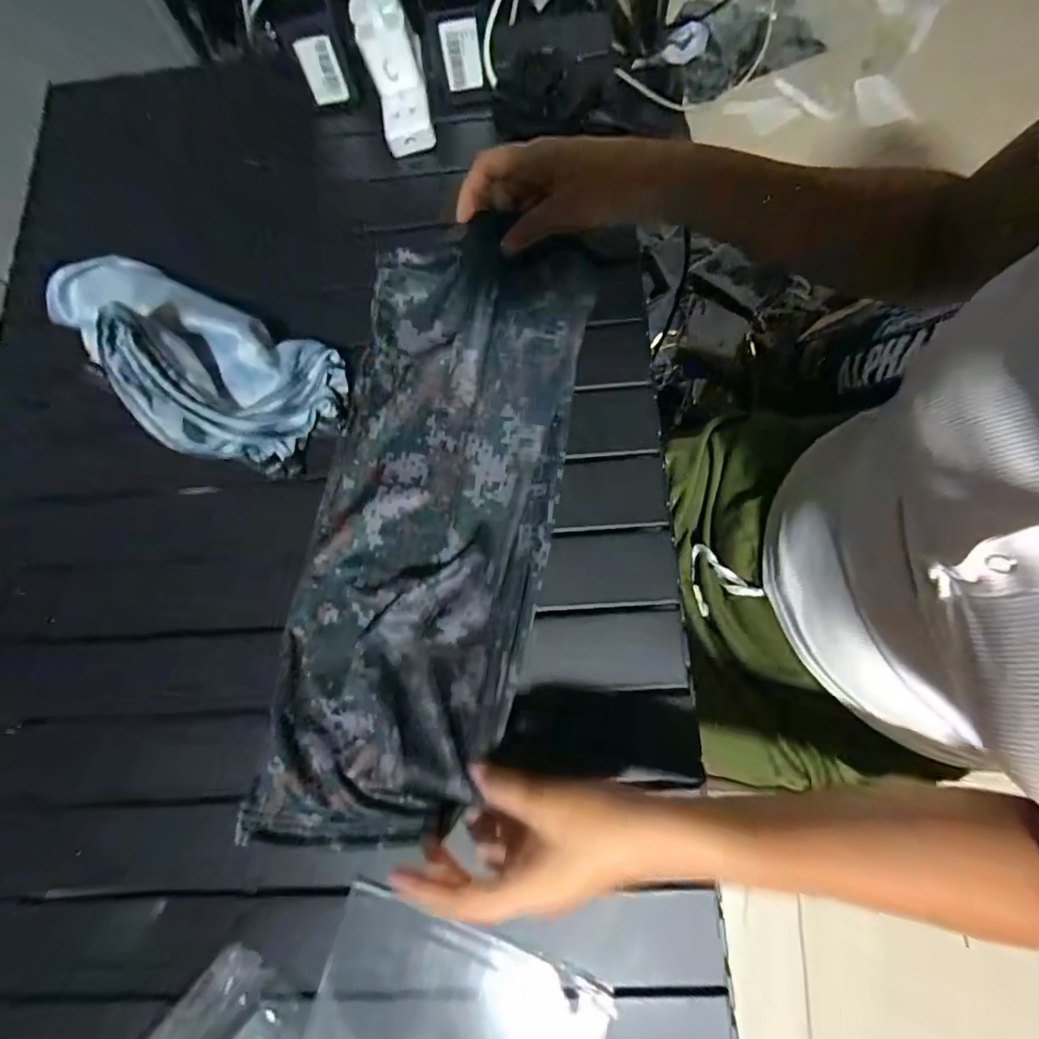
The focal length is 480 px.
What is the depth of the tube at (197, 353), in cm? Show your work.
Opposite edges: (44, 294), (340, 428)
Physical size ≈ 24.4 cm
Size in the image = √((340 − 44)² + (428 − 294)²) = 325 px
Depth = focal length × physical size / size in the image = 480 × 24.4 / 325 = 36.0 cm
